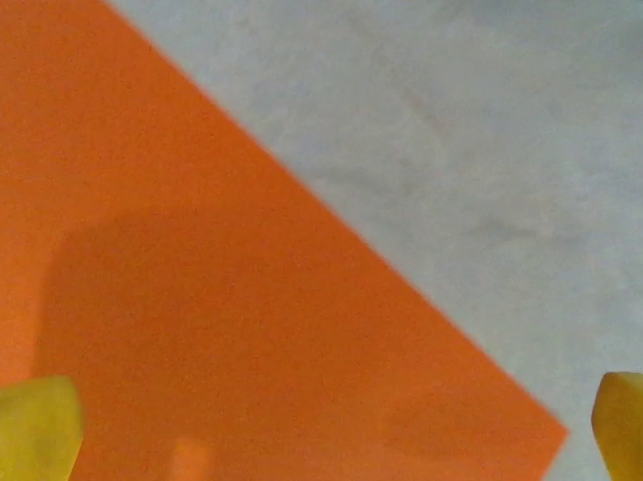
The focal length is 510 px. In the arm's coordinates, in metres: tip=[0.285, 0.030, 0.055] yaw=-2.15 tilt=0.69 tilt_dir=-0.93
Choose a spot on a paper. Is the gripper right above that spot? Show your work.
Paper: pixel (183, 287)
Spot straight below the gripper: (294, 376)
Gap right in the picture ≈ -0.027 m
Gap up in the picture ≈ 0.022 m
Picture right, in the arm's axes = (cos(yaw), sin(yaw)) = (cos(-2.15), sin(-2.15)) = (-0.547, -0.837)
Picture up, in the arm's axes = (-sin(yaw), cos(yaw)) = (0.837, -0.547)
Move = gap right × picture right + gap up × picture up = -0.027 × (-0.547, -0.837) + 0.022 × (0.837, -0.547) = (0.033, 0.011) m
Target = tip + move = (0.285, 0.030) + (0.033, 0.011) = (0.318, 0.041) m
Distance to move = √(0.033² + 0.011²) = 0.035 m
Lined up (within 0.02 m)? 0.035 ≥ 0.02, so no
